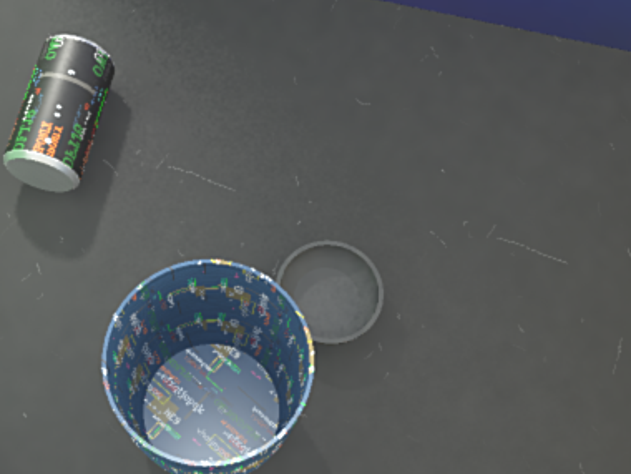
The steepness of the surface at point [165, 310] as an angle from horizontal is 88 deg.
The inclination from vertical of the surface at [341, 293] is 90 deg.
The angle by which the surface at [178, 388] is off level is 0 deg.
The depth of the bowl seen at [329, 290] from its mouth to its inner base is 0.02 m.
